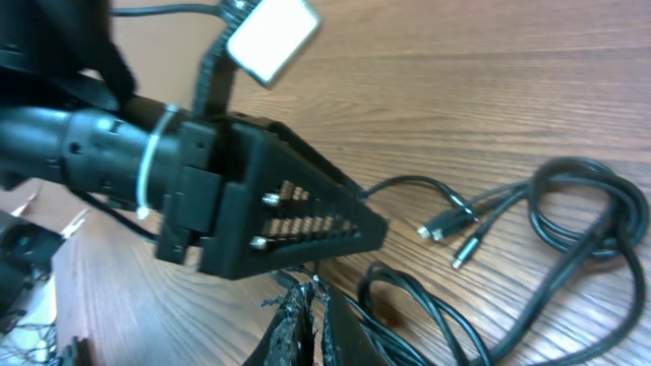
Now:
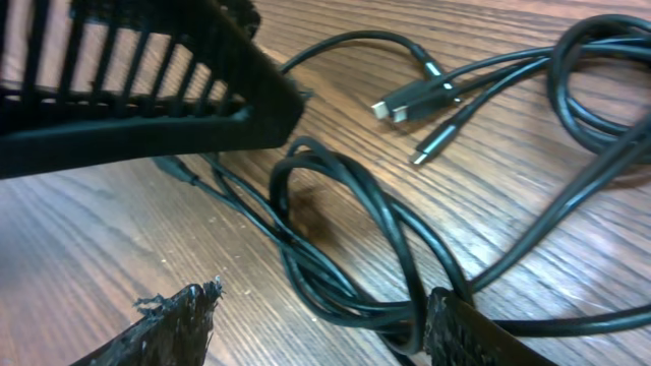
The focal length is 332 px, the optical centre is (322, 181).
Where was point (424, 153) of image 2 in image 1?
[459, 259]
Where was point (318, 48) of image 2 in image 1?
[376, 188]
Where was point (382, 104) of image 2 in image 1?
[425, 229]
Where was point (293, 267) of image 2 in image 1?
[380, 349]
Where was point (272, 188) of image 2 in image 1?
[359, 294]
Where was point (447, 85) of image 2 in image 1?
[467, 210]
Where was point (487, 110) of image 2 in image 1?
[499, 223]
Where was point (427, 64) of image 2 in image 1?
[452, 197]
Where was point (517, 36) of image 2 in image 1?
[510, 169]
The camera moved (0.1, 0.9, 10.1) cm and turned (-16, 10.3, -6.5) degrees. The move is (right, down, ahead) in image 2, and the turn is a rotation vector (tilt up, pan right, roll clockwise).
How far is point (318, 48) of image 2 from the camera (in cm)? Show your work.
Same point in image 1: (376, 188)
Lens distortion: small
With the camera's turn undone = (376, 188) rotated by (16, -10.3, 6.5) degrees = (321, 97)
Parallax in y = 97 - 48 = 49 px
Pixels from centre = 97 - 181 = -84 px
Depth = (focal length * move down - pixels from centre * move ahead) / parallax = (332 * 0.9 - (-84) * 10.1) / 49 = (298.8 - (-848.4)) / 49 = 1147.2 / 49 = 23.4 cm
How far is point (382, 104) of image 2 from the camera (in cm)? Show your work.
Same point in image 1: (425, 229)
Lens distortion: small
With the camera's turn undone = (425, 229) rotated by (16, -10.3, 6.5) degrees = (361, 143)
Parallax in y = 143 - 104 = 39 px
Pixels from centre = 143 - 181 = -38 px
Depth = (focal length * move down - pixels from centre * move ahead) / parallax = (332 * 0.9 - (-38) * 10.1) / 39 = (298.8 - (-383.8)) / 39 = 682.6 / 39 = 17.5 cm
